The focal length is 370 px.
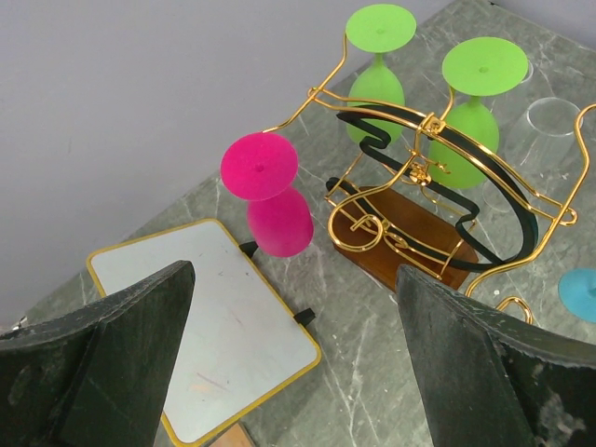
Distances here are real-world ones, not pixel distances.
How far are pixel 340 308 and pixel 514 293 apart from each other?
246 millimetres

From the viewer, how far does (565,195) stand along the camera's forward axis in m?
0.557

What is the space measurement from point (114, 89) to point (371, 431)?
1.843ft

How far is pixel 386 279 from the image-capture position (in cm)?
53.8

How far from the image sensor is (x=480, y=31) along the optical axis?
74.0 centimetres

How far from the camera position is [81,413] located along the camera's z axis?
0.073 m

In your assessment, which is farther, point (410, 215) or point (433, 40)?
point (433, 40)

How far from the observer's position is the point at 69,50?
1.375ft

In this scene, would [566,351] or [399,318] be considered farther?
[399,318]

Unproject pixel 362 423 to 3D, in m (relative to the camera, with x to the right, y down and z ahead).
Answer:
(0.086, 0.258, 0.473)

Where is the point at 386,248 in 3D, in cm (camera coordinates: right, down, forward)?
(13.6, 3.4, 56.0)

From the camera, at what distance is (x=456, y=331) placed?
9.5cm

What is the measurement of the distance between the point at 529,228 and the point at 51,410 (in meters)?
0.364

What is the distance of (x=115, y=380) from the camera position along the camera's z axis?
0.280 feet

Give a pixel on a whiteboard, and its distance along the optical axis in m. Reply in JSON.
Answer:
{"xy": [214, 317], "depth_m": 0.490}

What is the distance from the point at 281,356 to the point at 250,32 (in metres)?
0.473

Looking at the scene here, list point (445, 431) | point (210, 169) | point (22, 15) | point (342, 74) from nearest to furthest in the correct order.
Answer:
point (445, 431)
point (22, 15)
point (210, 169)
point (342, 74)

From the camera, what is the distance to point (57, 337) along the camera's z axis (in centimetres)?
7.0
